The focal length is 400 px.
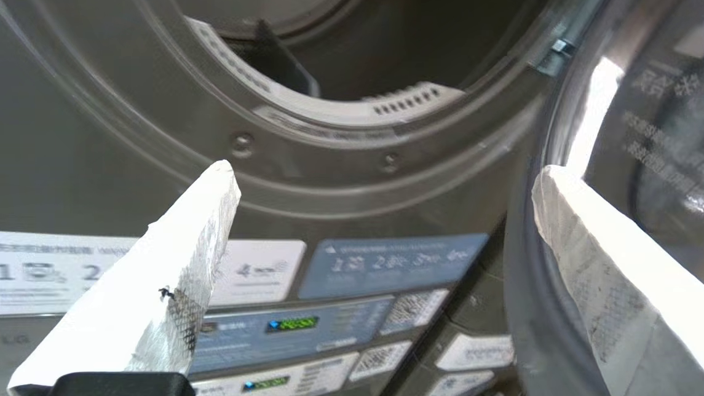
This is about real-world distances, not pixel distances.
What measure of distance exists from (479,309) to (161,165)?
607 millimetres

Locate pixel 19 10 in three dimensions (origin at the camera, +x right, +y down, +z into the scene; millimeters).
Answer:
(-202, -114, 237)

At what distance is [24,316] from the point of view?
0.346m

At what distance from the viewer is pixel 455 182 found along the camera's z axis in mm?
504

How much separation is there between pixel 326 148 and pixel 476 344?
1.969 ft

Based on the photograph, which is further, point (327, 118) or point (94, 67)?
point (327, 118)

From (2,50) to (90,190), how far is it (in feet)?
0.355

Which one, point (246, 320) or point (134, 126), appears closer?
point (134, 126)

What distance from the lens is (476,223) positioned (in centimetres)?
58.0

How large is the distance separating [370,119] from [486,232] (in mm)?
304

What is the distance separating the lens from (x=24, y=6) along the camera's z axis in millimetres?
237

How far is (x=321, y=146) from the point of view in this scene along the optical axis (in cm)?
38.7

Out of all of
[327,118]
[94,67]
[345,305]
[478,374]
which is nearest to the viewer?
[94,67]

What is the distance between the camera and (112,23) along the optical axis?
263 millimetres

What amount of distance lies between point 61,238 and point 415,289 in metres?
0.461

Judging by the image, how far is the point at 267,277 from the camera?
0.444 meters

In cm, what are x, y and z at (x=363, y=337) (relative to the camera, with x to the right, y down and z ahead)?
(1.7, 22.4, 62.8)

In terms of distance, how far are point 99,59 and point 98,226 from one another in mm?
137

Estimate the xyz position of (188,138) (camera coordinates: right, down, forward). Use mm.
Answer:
(-136, -49, 324)

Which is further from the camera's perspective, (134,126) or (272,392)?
(272,392)

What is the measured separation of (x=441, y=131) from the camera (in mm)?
447

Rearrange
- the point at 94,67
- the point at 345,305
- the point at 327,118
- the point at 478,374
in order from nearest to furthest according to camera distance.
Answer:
the point at 94,67 < the point at 327,118 < the point at 345,305 < the point at 478,374

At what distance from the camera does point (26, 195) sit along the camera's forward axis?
28.9 cm
